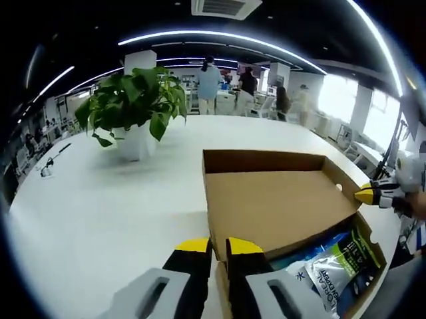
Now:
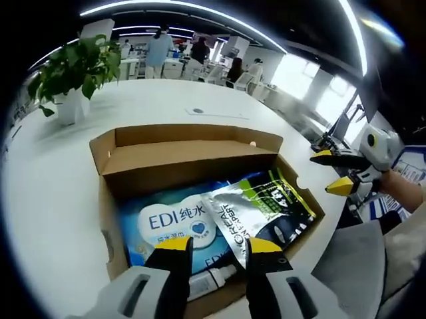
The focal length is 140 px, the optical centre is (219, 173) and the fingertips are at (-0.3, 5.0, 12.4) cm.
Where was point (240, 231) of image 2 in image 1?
[331, 291]
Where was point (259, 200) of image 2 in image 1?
[344, 261]
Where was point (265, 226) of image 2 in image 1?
[348, 284]
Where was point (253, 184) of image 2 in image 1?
[341, 246]
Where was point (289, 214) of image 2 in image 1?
[364, 270]
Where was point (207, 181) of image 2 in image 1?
[307, 247]
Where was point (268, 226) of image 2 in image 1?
[350, 284]
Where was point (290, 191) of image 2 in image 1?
[365, 246]
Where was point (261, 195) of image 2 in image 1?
[346, 255]
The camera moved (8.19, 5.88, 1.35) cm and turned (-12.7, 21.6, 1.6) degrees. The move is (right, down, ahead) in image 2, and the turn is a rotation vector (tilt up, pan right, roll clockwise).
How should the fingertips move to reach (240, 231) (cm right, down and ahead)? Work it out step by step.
Same point in image 1: (331, 291)
Lens distortion: too large to triangulate
Estimated depth ≈ 15.3 cm
Right of the camera ≈ 2.4 cm
Down from the camera ≈ 6.8 cm
Offset = (right, down, depth) - fingertips = (2.4, 6.8, 15.3) - (-0.3, 5.0, 12.4) = (2.7, 1.8, 2.9) cm
Is that point where the fingertips would close? no
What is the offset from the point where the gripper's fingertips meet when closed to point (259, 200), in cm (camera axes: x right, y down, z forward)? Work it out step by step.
Same point in image 1: (344, 261)
Lens distortion: too large to triangulate
Estimated depth ≈ 19.4 cm
Right of the camera ≈ 5.7 cm
Down from the camera ≈ 3.9 cm
Offset = (right, down, depth) - fingertips = (5.7, 3.9, 19.4) - (-0.3, 5.0, 12.4) = (6.0, -1.1, 7.0) cm
Is that point where the fingertips would close? no
